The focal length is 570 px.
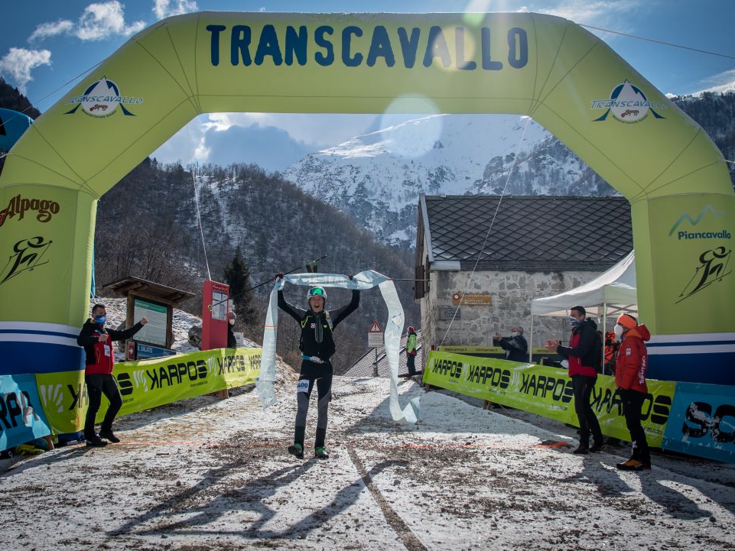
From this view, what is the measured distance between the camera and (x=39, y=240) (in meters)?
7.09

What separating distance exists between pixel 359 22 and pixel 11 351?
20.1 ft

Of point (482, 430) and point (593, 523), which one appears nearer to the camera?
point (593, 523)

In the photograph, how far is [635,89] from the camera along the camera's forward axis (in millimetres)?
7680

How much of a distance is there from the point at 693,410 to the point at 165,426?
7.20 metres

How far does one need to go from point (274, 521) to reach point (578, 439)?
5.66m

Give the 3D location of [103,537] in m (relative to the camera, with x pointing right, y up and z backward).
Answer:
(-1.68, -1.67, -3.59)

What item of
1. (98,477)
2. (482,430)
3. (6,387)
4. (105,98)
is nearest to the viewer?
(98,477)

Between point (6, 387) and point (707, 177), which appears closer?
point (6, 387)

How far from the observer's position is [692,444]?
6339 mm

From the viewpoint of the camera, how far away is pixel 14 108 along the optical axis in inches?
1990

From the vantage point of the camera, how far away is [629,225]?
66.6 feet

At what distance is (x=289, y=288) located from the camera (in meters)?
79.5

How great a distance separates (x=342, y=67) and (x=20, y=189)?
14.5 feet

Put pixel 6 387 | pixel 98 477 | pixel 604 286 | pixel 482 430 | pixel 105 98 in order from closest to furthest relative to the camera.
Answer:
pixel 98 477
pixel 6 387
pixel 105 98
pixel 482 430
pixel 604 286

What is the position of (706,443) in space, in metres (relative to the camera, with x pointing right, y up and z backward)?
(3.60, -1.79, -6.14)

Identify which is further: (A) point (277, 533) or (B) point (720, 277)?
(B) point (720, 277)

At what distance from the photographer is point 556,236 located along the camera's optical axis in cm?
1935

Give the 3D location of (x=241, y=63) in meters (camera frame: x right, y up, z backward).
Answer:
(-1.68, 2.82, -7.54)

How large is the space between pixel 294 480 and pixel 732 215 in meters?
6.63

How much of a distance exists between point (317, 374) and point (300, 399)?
34 cm

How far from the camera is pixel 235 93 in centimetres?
777

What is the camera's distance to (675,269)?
7.62m
